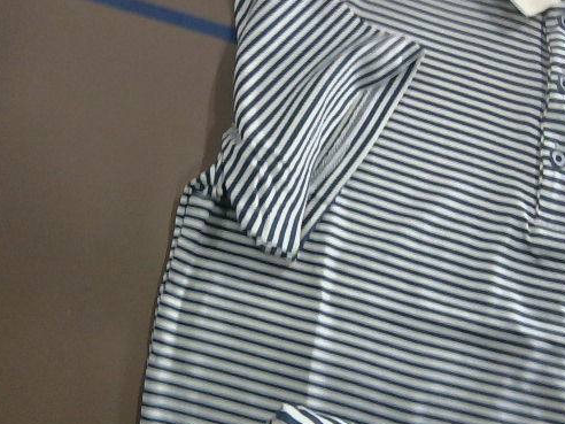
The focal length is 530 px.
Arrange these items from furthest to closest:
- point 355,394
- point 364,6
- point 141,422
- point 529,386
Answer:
1. point 364,6
2. point 529,386
3. point 355,394
4. point 141,422

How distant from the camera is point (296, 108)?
1.044 ft

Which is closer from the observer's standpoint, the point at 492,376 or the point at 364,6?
the point at 492,376

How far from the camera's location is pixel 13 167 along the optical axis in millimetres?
290

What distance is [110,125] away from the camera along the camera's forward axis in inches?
12.04

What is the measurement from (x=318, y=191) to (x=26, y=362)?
0.182 meters

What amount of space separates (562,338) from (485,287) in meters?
0.053

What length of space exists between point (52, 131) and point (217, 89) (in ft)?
0.326

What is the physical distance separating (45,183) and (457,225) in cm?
24.0

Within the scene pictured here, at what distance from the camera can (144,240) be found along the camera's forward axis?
29.2 cm

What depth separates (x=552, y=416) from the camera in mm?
304

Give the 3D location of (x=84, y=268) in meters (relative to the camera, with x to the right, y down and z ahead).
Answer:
(-0.107, 0.030, 0.283)

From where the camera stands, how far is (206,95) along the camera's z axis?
32.1 centimetres

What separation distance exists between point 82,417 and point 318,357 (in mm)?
126

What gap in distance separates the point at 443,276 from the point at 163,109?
190 mm

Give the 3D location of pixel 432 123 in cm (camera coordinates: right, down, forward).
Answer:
(9.4, -5.5, 34.3)

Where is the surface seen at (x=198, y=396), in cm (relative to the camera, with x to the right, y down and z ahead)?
(-4.4, 9.6, 27.2)

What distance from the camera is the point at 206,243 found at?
295mm

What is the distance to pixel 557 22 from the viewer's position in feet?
1.251

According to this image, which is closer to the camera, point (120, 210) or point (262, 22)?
point (120, 210)

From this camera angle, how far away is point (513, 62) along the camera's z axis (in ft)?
1.203

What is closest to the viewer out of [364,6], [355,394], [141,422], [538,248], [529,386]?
[141,422]
